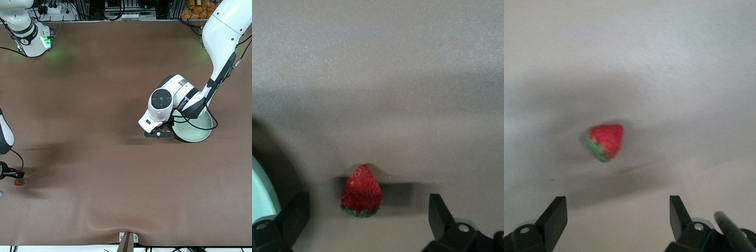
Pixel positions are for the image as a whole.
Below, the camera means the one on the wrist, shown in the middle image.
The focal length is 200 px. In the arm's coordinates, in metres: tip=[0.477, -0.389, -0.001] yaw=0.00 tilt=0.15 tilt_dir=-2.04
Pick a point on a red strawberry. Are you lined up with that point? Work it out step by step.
Red strawberry: pixel (361, 192)
Spot straight below the gripper: (369, 205)
Gap right in the image ≈ -0.003 m
Gap up in the image ≈ 0.020 m
Image right, in the arm's axes = (cos(yaw), sin(yaw)) = (cos(0.00), sin(0.00)) = (1.000, 0.000)
Image up, in the arm's axes = (-sin(yaw), cos(yaw)) = (0.000, 1.000)
Move = gap right × image right + gap up × image up = -0.003 × (1.000, 0.000) + 0.020 × (0.000, 1.000) = (-0.003, 0.020) m
Target = tip + move = (0.477, -0.389) + (-0.003, 0.020) = (0.474, -0.369) m
Distance to move = √((-0.003)² + 0.020²) = 0.02022 m
Lined up (within 0.02 m)? 0.02022 ≥ 0.02, so no
